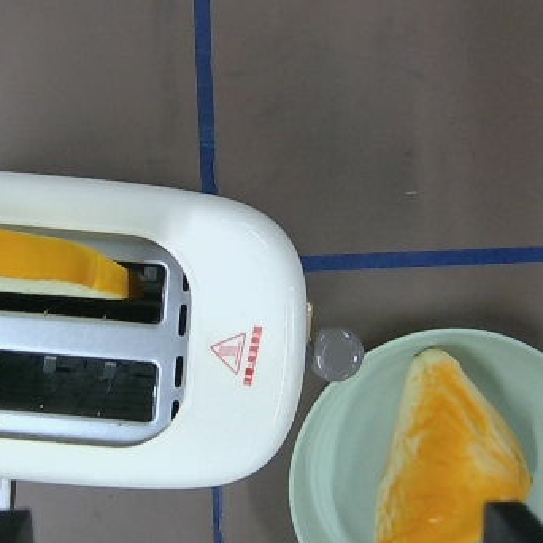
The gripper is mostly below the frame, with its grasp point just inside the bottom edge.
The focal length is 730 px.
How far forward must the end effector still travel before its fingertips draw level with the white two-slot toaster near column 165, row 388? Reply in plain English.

Approx. 148 mm.

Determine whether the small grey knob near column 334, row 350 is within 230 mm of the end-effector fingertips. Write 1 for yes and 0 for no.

1

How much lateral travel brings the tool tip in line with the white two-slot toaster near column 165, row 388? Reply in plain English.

Roughly 26 mm left.

